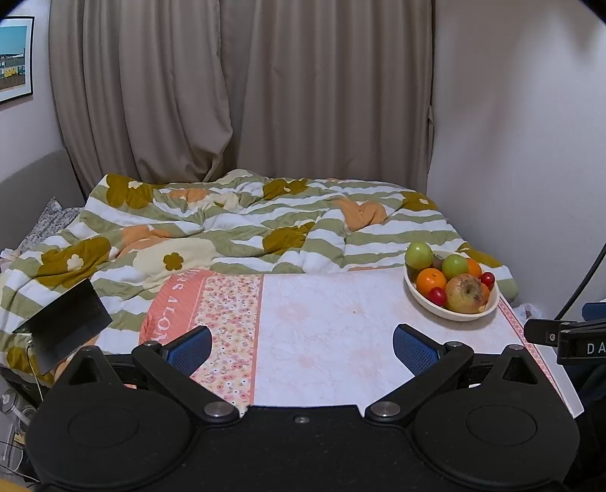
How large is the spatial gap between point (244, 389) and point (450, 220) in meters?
1.329

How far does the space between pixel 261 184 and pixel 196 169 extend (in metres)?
0.410

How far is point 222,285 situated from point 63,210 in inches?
50.04

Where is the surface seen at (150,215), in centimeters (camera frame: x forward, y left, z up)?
(100.7, 60.7, 19.2)

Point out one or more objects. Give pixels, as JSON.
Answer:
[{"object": "black clamp mount", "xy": [574, 342]}]

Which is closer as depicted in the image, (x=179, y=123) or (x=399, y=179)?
(x=179, y=123)

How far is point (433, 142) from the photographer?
134.2 cm

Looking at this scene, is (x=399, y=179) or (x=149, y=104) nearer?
(x=149, y=104)

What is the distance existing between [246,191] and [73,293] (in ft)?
2.826

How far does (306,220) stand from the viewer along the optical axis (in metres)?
1.071

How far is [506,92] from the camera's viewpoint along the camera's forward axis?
0.722 metres

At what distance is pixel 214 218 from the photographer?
3.463 ft

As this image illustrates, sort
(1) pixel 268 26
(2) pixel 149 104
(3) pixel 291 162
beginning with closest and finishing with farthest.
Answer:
(1) pixel 268 26, (2) pixel 149 104, (3) pixel 291 162

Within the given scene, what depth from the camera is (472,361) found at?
0.086 metres

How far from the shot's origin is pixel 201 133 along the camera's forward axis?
1249 mm

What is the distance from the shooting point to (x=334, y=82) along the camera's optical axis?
123.8 centimetres

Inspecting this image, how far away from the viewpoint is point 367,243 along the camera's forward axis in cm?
98.9

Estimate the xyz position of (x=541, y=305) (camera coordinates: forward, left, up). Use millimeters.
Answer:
(718, -832, -146)
